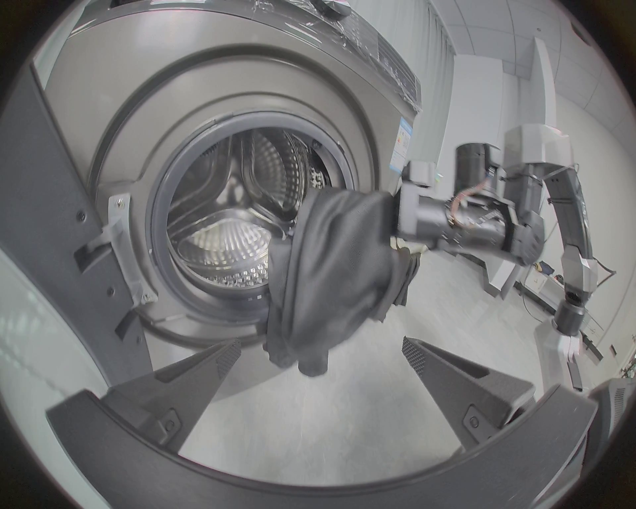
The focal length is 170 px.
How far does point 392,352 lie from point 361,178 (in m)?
0.684

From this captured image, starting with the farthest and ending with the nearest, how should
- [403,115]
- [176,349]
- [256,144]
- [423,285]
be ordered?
[423,285]
[256,144]
[403,115]
[176,349]

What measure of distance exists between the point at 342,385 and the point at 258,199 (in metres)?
0.664

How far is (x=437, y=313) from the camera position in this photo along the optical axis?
2.948 feet

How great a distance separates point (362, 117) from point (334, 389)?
0.707m

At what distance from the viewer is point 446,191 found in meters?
1.869

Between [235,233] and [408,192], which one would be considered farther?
[235,233]

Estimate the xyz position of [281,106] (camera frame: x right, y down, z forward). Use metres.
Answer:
(-0.043, -0.181, 0.169)

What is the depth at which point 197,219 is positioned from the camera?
1.400 ft

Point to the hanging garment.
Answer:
[332,265]

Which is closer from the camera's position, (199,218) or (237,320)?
(237,320)

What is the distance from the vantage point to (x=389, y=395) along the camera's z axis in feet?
1.507

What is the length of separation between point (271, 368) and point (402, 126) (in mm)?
704

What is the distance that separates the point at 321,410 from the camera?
15.80 inches

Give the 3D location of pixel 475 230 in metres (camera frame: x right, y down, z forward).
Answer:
(0.183, -0.027, 0.154)

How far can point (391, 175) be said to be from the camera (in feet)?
1.189

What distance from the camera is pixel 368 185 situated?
33.7 cm

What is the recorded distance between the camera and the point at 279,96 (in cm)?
16.1
